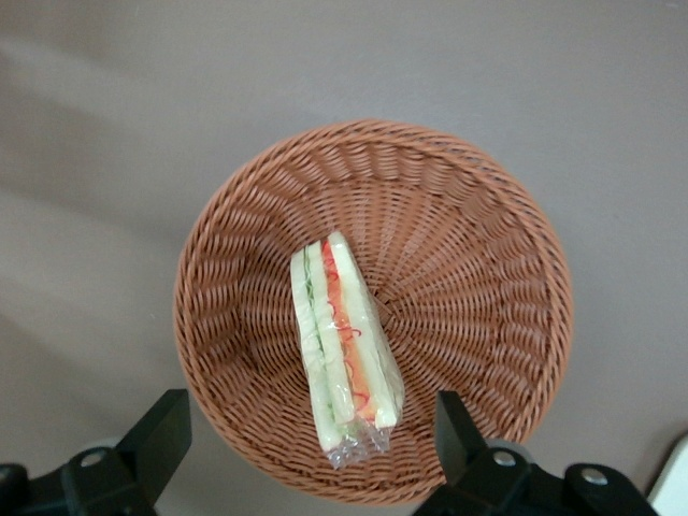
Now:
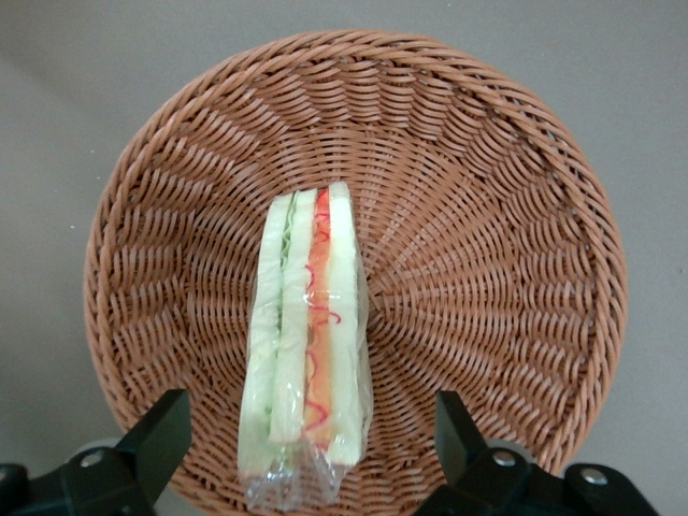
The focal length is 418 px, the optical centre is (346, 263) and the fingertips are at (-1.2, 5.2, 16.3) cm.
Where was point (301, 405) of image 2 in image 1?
[350, 396]
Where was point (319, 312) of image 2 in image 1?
[345, 331]
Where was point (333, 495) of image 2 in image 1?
[386, 446]
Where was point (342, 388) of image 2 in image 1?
[373, 378]
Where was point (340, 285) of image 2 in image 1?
[354, 308]
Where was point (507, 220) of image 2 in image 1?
[490, 256]
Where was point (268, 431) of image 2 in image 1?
[333, 419]
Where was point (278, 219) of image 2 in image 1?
[299, 272]
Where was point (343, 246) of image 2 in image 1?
[350, 280]
